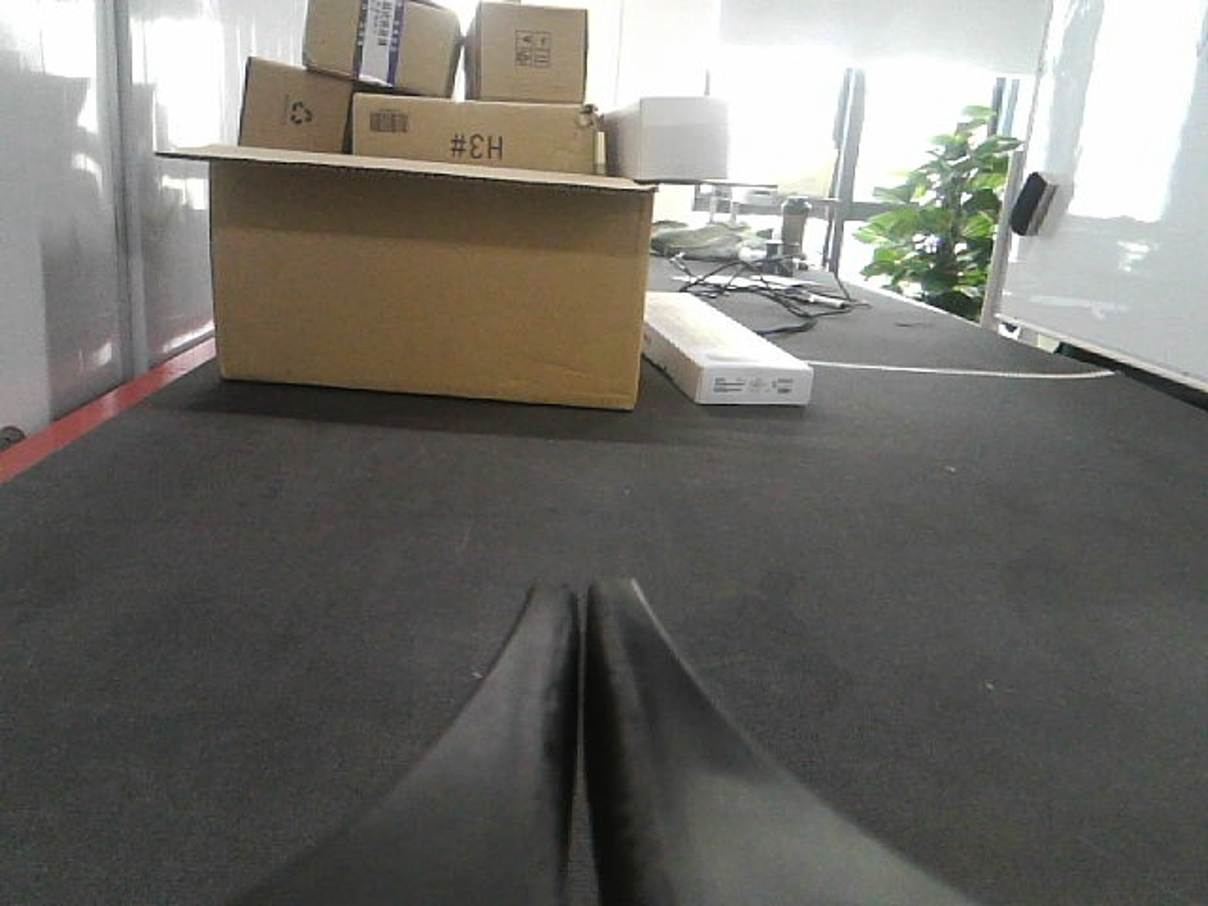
What's the physical length of the big cardboard box at (425, 274)?
Answer:
roughly 443 mm
Where along the depth axis is the flat white box at (727, 353), counting from the camera?
Answer:
roughly 1118 mm
How far away from the viewer does the big cardboard box at (425, 274) sit?
Answer:
roughly 957 mm
